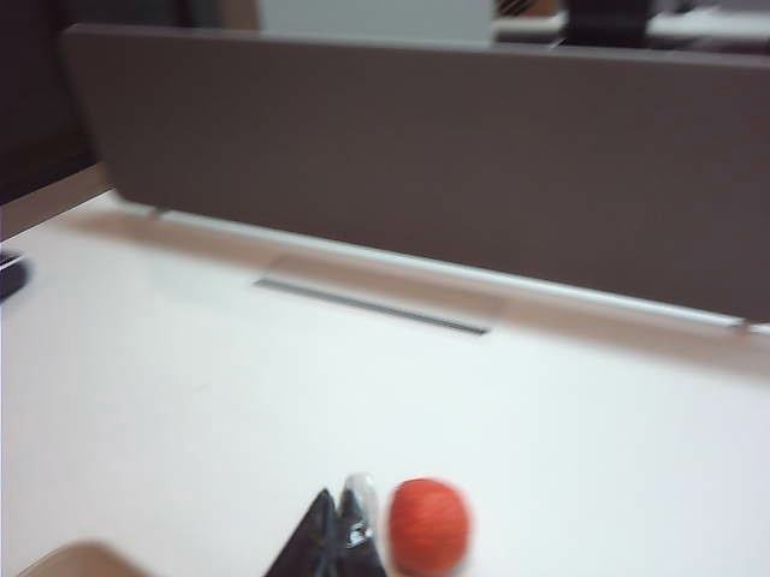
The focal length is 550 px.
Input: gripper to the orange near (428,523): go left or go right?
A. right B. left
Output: A
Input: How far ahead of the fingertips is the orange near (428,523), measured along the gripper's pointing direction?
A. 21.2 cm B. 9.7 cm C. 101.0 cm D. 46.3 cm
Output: A
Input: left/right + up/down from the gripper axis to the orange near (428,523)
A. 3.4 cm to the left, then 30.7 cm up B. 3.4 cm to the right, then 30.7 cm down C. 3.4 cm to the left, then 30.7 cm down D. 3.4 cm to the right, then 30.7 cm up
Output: B
